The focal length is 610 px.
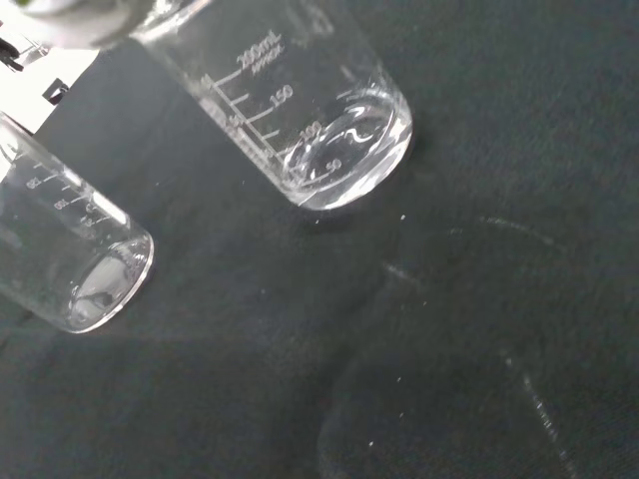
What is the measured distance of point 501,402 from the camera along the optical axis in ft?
0.506

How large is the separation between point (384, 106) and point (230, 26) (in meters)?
0.068

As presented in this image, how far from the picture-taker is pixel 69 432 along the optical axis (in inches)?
10.05

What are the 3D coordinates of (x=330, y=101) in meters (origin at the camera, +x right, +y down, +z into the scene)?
(0.003, -0.050, 0.218)

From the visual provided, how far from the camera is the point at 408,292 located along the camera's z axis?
19.5 cm

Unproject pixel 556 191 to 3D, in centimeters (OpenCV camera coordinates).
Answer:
(7.1, -1.5, 18.7)

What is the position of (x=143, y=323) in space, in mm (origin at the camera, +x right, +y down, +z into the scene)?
(-80, 38, 275)

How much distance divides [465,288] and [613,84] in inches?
3.36

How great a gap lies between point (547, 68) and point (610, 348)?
11.8cm

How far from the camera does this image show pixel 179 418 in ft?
0.725

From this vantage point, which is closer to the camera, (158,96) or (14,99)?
(158,96)

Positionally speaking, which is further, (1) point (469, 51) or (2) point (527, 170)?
(1) point (469, 51)

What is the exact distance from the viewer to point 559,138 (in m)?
0.199

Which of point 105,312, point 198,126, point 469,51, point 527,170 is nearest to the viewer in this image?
point 527,170

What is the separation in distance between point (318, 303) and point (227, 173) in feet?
0.420

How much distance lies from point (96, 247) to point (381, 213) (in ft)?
0.469

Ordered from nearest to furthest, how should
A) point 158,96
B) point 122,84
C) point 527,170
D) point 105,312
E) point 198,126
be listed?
1. point 527,170
2. point 105,312
3. point 198,126
4. point 158,96
5. point 122,84

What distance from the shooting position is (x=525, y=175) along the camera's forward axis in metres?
0.198

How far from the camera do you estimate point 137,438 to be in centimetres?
22.8

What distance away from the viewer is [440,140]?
0.767 ft

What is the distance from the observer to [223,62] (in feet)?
0.657

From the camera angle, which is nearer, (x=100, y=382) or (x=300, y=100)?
(x=300, y=100)
